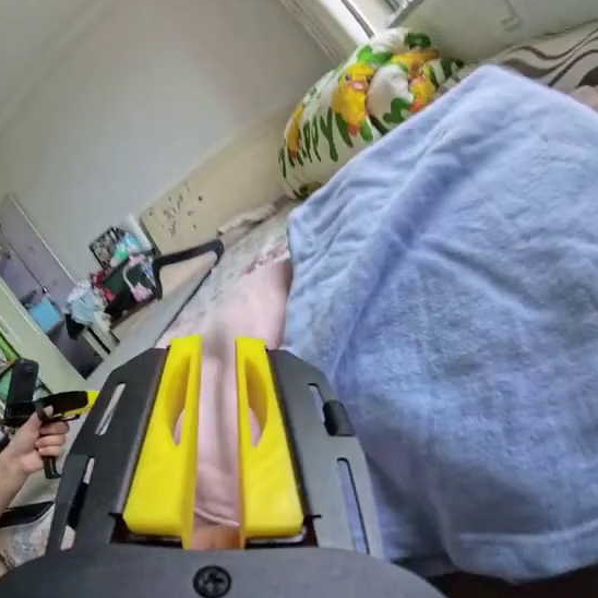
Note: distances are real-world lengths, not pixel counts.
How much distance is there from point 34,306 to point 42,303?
0.09 metres

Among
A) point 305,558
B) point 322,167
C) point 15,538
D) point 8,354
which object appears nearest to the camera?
point 305,558

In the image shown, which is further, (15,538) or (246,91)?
(246,91)

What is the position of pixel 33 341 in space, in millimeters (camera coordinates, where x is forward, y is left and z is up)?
(2168, 2479, -327)

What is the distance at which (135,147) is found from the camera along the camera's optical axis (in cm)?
221.8

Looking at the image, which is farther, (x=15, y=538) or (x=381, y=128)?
(x=381, y=128)

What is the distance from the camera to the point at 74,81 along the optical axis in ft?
6.30

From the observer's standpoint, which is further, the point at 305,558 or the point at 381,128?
the point at 381,128

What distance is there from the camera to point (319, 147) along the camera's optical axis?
125.2 cm

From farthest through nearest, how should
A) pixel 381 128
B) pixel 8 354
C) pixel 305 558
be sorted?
pixel 8 354, pixel 381 128, pixel 305 558

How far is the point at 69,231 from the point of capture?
7.911 feet

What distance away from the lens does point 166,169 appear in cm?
230.9

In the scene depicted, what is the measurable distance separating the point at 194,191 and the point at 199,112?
0.65 metres

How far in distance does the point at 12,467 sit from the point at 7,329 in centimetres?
273.0

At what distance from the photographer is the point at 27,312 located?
224.1 cm

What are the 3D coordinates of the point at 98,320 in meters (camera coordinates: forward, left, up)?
(2.217, 1.664, -0.141)

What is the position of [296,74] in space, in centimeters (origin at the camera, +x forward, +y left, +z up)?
(208.4, -7.9, 170.9)

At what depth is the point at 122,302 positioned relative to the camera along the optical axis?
2.24 meters

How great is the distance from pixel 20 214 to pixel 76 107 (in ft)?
4.20

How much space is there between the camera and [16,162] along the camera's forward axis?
209.5 centimetres

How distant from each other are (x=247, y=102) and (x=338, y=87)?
1484 mm

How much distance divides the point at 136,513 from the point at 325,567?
4.0 centimetres

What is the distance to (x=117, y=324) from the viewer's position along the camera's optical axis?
218.1 centimetres
